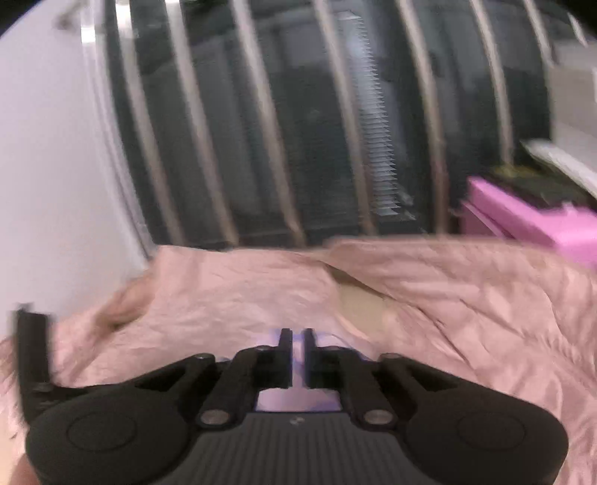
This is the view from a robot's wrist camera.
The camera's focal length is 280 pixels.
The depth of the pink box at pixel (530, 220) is 212 mm.
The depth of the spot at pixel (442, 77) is 324 mm.
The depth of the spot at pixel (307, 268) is 467 mm.
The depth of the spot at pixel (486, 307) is 237 mm.
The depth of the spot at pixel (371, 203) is 464 mm.
